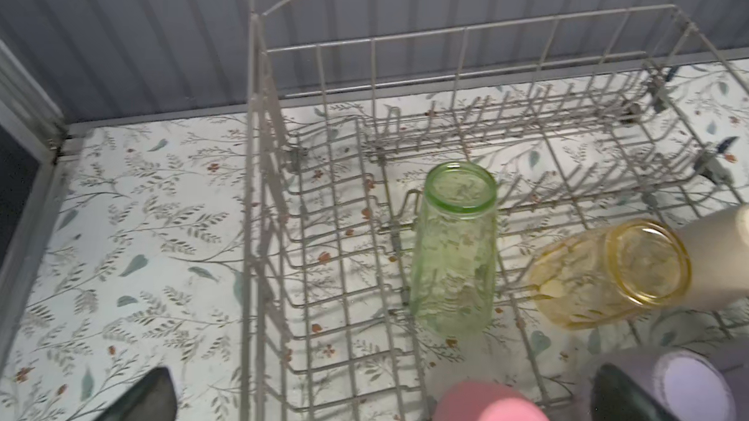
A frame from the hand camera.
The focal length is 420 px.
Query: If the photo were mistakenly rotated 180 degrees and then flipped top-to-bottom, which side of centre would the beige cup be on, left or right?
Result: left
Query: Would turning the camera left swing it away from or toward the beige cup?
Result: away from
